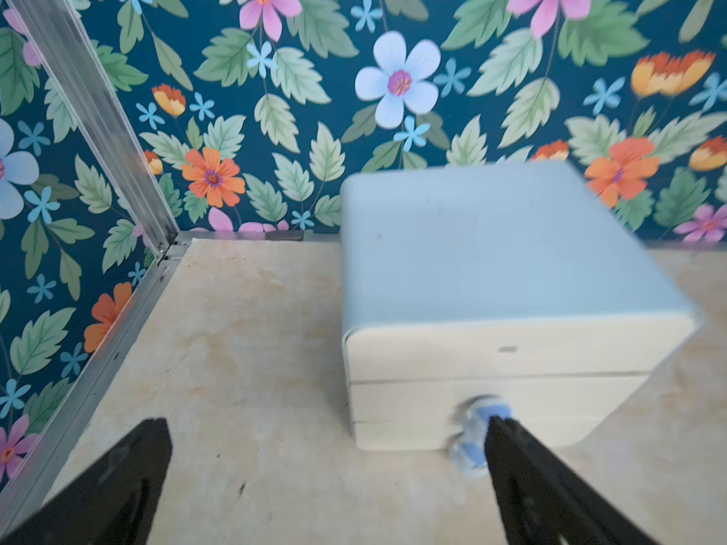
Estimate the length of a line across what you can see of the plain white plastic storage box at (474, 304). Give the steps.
True size ≈ 15.8 cm
Opposite edges: (344, 308), (689, 300)
Size in the image = sqrt((689 - 344)^2 + (308 - 300)^2) = 345 px
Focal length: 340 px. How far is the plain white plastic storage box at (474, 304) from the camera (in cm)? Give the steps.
Distance = focal length * true size / size in the image = 340 * 15.8 / 345 = 15.6 cm
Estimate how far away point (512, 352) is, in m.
0.172
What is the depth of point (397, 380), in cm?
19.3
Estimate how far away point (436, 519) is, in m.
0.234
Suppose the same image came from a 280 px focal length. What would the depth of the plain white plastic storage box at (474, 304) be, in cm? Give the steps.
Distance = focal length * true size / size in the image = 280 * 15.8 / 345 = 12.8 cm
